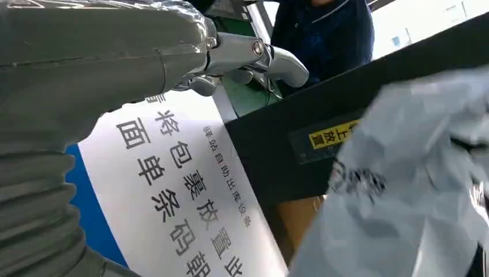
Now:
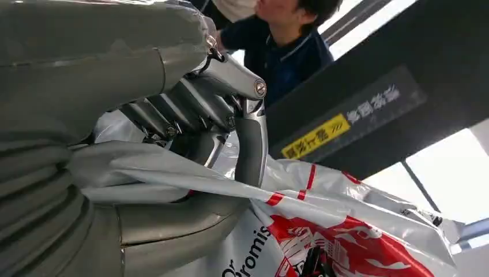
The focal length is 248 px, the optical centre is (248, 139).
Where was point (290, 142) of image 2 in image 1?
[320, 129]
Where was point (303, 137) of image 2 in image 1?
[332, 127]
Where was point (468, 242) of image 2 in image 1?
hidden
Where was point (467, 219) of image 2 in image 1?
hidden
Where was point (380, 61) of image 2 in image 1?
[446, 65]
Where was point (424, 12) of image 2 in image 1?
out of view
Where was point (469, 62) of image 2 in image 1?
out of view
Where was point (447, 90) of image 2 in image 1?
out of view
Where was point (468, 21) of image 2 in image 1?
out of view
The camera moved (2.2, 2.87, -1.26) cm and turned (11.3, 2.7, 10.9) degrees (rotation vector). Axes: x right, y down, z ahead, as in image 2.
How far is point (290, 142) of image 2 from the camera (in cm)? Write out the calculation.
In image 1: (320, 129)
Lens distortion: small
Without the rotation = (320, 129) rotated by (-11.3, -2.7, -10.9) degrees = (309, 165)
Disparity in y = 165 - 142 = 23 px
Pixels from centre = 165 - 139 = 26 px
Depth = (focal length * move down - pixels from centre * move ahead) / disparity = (248 * 2.87 - 26 * (-1.26)) / 23 = (711.76 - (-32.76)) / 23 = 744.52 / 23 = 32.4 cm
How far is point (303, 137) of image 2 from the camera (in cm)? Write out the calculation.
In image 1: (332, 127)
Lens distortion: small
Without the rotation = (332, 127) rotated by (-11.3, -2.7, -10.9) degrees = (320, 161)
Disparity in y = 161 - 137 = 24 px
Pixels from centre = 161 - 139 = 22 px
Depth = (focal length * move down - pixels from centre * move ahead) / disparity = (248 * 2.87 - 22 * (-1.26)) / 24 = (711.76 - (-27.72)) / 24 = 739.48 / 24 = 30.8 cm
